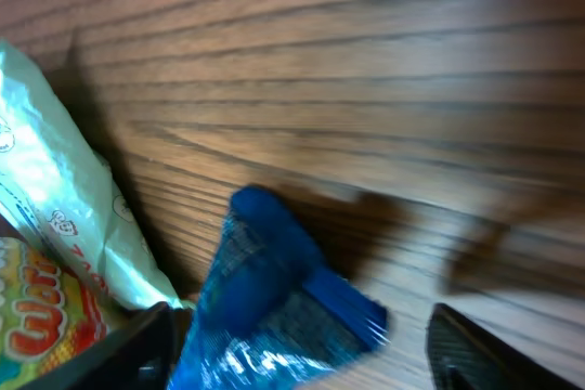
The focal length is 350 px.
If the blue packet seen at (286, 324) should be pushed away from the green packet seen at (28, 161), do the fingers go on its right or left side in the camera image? left
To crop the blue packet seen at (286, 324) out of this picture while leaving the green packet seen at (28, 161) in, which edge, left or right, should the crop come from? right
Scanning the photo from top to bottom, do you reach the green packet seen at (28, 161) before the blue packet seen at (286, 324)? yes
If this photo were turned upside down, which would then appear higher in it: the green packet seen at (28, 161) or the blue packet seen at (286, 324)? the blue packet
